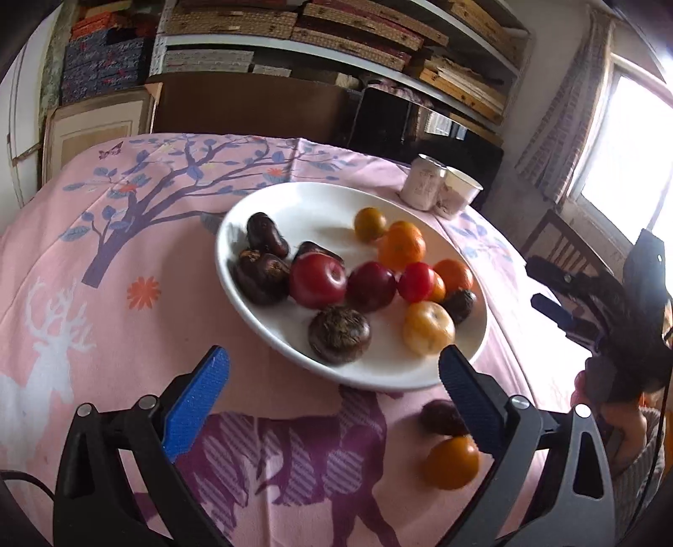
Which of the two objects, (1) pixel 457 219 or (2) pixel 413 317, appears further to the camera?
(1) pixel 457 219

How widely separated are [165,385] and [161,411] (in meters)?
0.08

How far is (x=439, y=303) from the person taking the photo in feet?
0.67

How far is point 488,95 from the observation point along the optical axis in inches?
39.84

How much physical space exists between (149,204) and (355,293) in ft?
0.84

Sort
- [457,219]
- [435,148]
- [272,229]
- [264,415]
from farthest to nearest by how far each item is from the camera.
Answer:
1. [435,148]
2. [457,219]
3. [272,229]
4. [264,415]

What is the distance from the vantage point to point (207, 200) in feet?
0.90

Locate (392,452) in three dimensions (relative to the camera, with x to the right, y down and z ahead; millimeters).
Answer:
(38, 113, 136)

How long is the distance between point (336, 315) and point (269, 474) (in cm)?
10.7

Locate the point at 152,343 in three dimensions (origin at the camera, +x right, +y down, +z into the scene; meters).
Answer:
(-0.122, 0.046, 0.140)

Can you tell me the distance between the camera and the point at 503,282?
325 millimetres

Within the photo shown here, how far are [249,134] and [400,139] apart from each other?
67.3 centimetres

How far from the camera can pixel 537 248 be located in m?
1.11

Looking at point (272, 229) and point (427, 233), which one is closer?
point (272, 229)

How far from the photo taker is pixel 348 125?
3.374 feet

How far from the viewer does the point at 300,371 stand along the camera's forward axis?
0.537 feet

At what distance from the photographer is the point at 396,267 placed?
24.6cm

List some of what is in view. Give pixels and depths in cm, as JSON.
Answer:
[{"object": "drink can", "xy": [422, 187], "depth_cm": 40.1}, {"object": "white oval plate", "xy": [261, 332], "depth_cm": 13.5}, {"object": "paper cup", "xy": [456, 192], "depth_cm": 39.8}]
